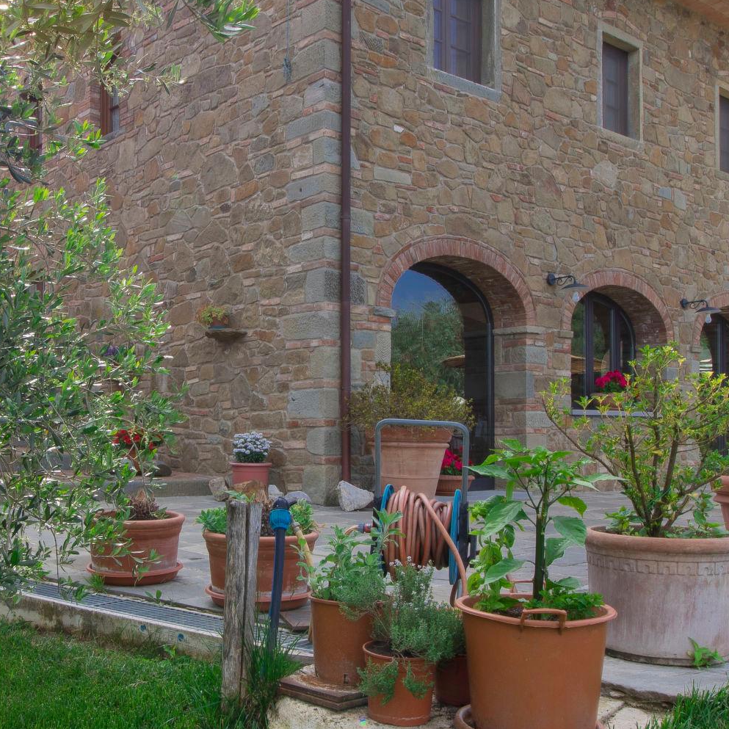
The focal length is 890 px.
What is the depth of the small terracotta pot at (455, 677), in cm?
267.2
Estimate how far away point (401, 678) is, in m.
2.523
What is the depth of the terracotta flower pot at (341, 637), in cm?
272.5
